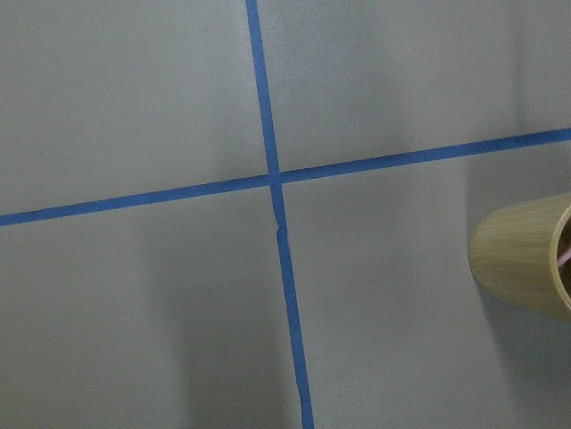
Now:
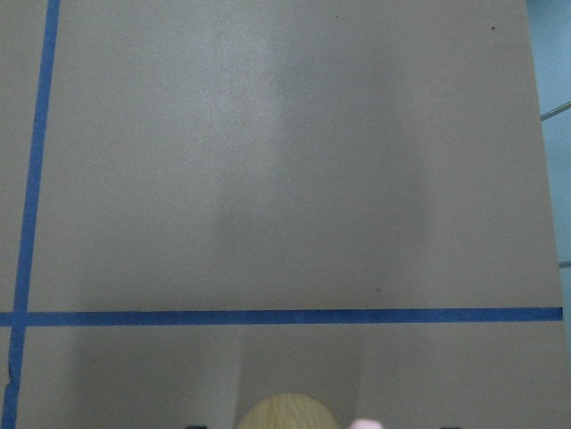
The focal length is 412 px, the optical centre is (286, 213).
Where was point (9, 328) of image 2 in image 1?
[268, 187]
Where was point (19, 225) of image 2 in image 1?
[257, 105]
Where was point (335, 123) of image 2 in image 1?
out of view
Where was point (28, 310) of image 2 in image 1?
[280, 171]
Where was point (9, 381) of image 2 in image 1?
[278, 227]
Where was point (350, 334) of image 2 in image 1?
[559, 148]
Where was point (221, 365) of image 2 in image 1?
[449, 190]
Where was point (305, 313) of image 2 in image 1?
[516, 137]
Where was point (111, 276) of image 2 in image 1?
[341, 133]
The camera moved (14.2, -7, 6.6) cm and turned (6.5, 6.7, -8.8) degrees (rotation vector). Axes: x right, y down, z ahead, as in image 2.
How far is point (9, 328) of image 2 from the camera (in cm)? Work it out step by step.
Match in image 1: (268, 187)
Lens distortion: small
Corrected for the turn = (268, 187) rotated by (-6.5, -6.7, 8.8) degrees = (220, 227)
Disparity in x = 220 − 9 = 211 px
Pixels from centre = 220 − 286 = -66 px
Depth = (focal length × move right − pixels from centre × move ahead) / disparity = (412 × 14.2 − (-66) × 6.6) / 211 = (5850.4 − (-435.6)) / 211 = 6286 / 211 = 29.8 cm
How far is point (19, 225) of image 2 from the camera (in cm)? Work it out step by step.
Match in image 1: (257, 105)
Lens distortion: small
Corrected for the turn = (257, 105) rotated by (-6.5, -6.7, 8.8) degrees = (223, 146)
Disparity in x = 223 − 19 = 204 px
Pixels from centre = 223 − 286 = -63 px
Depth = (focal length × move right − pixels from centre × move ahead) / disparity = (412 × 14.2 − (-63) × 6.6) / 204 = (5850.4 − (-415.8)) / 204 = 6266.2 / 204 = 30.7 cm
